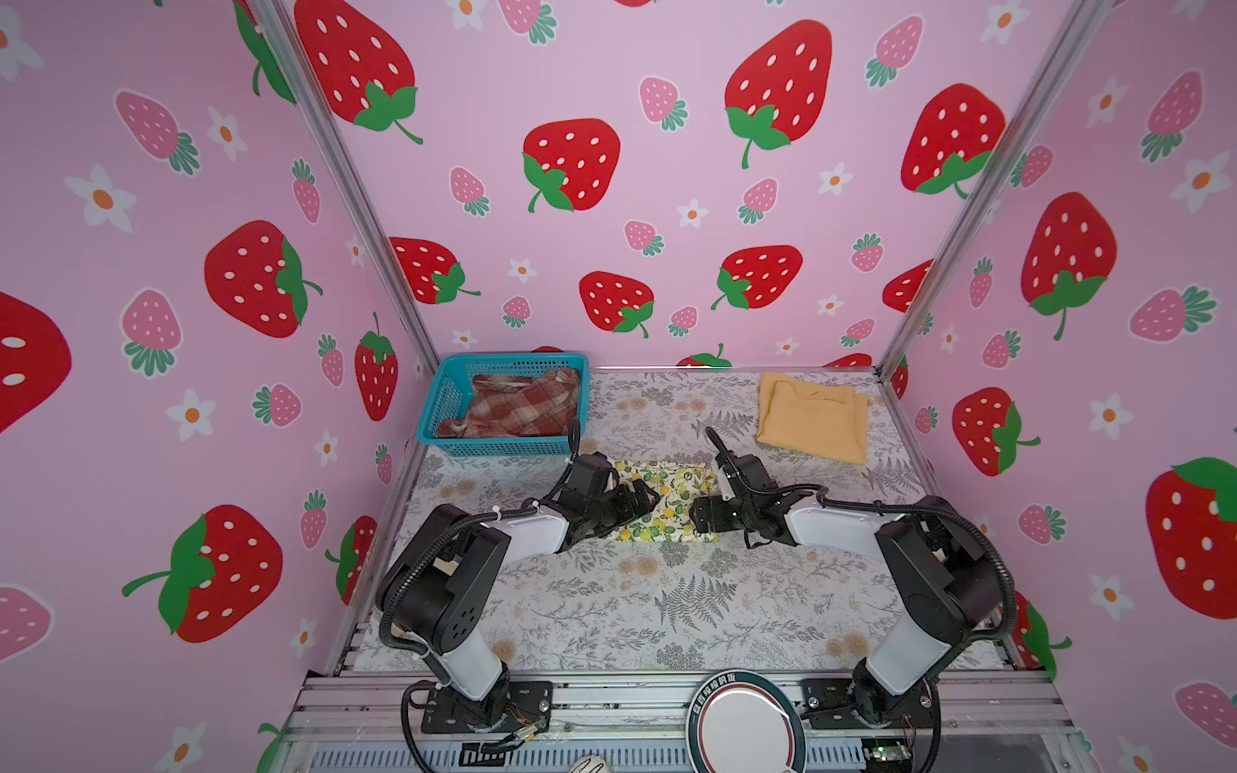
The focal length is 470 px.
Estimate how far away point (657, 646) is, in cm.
81.8
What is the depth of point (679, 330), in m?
1.19
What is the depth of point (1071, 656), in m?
0.75
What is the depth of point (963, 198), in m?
0.93
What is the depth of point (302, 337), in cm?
77.2
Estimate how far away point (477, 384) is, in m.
1.16
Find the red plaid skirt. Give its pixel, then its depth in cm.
(540, 405), 110.7 cm
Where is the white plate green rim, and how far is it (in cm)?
(739, 720), 74.0 cm
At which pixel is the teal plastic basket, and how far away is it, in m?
(452, 386), 1.134 m
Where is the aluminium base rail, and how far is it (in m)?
(1001, 724), 0.740 m
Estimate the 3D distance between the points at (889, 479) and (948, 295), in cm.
43.0
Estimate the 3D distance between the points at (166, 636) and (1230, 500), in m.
1.26
